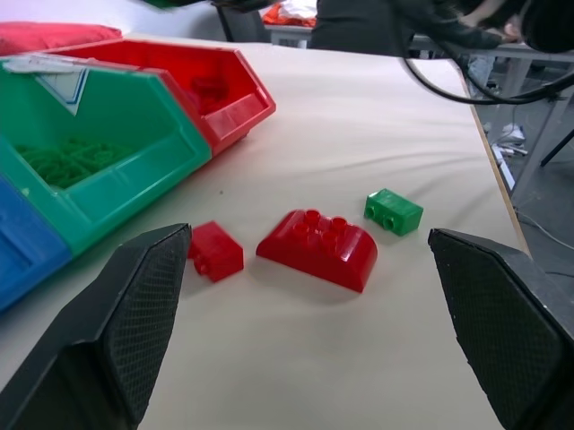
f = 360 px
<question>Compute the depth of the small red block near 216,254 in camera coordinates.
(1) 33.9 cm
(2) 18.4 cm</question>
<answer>(2) 18.4 cm</answer>
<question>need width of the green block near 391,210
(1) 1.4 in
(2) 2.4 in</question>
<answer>(1) 1.4 in</answer>
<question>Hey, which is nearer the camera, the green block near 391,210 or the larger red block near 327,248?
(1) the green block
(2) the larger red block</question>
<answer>(2) the larger red block</answer>
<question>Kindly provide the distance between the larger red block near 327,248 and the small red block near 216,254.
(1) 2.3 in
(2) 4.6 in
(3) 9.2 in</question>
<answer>(1) 2.3 in</answer>
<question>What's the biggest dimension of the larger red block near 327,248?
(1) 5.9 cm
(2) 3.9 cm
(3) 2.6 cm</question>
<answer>(1) 5.9 cm</answer>
